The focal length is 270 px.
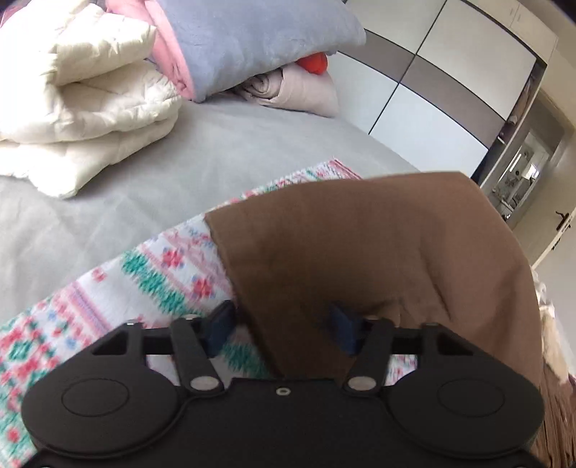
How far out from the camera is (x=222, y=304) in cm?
13.3

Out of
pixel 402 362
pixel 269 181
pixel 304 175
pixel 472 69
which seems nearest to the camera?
pixel 402 362

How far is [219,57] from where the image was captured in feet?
1.30

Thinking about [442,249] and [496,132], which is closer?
[442,249]

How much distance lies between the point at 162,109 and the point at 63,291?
7.53 inches

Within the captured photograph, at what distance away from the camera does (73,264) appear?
0.12 metres

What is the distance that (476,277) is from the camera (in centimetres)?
15.8

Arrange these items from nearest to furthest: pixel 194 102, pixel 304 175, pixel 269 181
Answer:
pixel 269 181, pixel 304 175, pixel 194 102

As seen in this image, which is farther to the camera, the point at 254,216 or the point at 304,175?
the point at 304,175

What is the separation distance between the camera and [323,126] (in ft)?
2.53

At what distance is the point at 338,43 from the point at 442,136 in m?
1.37

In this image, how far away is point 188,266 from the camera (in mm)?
157

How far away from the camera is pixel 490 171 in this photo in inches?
58.17

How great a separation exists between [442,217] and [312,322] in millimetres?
122

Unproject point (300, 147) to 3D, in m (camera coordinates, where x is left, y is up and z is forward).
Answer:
(-0.032, 0.173, 0.448)

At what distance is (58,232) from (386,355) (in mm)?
184

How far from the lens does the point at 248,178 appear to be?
276mm

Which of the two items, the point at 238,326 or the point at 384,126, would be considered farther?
the point at 384,126

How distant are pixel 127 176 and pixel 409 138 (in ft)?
6.39

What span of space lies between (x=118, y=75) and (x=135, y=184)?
4.52 inches

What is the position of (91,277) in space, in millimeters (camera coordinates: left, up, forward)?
(104, -17, 119)

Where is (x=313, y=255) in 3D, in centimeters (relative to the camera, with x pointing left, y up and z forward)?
(-1.9, -0.5, 16.8)

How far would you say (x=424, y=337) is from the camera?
3.23 inches
